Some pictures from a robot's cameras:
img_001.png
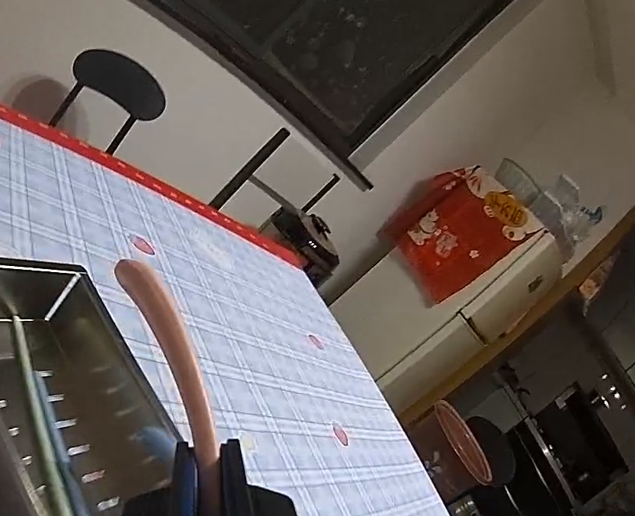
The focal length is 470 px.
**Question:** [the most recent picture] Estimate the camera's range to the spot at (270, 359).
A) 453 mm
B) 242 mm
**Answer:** A)

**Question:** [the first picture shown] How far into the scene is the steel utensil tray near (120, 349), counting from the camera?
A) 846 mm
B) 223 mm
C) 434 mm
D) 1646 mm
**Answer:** B)

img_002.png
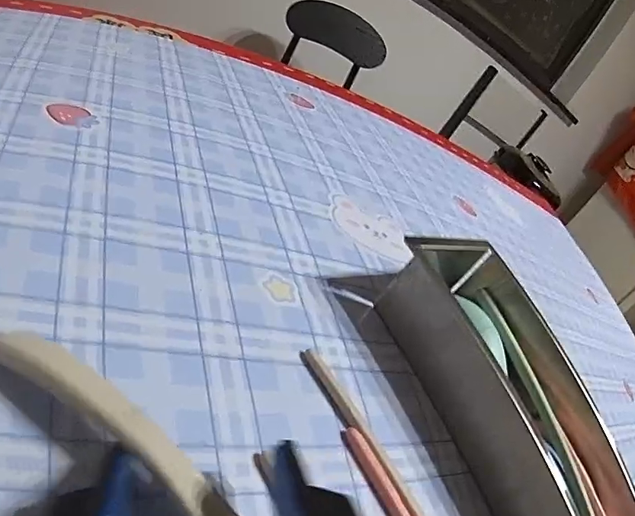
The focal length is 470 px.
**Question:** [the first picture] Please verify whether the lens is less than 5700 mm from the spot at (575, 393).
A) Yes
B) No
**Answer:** A)

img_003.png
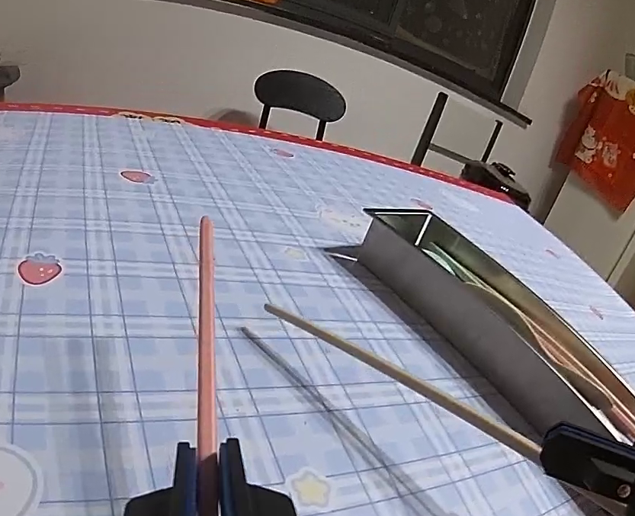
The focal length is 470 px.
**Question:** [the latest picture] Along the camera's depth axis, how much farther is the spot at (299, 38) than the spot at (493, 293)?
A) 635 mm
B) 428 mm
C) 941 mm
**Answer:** C)

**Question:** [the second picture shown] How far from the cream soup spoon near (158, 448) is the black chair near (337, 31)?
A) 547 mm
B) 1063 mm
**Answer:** B)

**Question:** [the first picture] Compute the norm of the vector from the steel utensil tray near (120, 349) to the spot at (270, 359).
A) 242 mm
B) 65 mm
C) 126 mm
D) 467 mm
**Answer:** A)

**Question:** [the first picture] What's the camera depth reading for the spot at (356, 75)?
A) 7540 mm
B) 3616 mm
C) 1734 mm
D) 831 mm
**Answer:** C)

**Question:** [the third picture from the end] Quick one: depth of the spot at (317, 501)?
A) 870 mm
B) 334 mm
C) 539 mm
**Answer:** B)

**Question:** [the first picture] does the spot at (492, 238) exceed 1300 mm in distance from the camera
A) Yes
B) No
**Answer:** A)

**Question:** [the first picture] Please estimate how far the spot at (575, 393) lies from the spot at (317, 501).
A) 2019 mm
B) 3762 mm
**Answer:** B)

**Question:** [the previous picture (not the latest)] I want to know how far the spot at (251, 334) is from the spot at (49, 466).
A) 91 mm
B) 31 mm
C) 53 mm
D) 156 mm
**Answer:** A)

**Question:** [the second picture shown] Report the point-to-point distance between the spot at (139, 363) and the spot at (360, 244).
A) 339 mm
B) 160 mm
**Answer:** B)

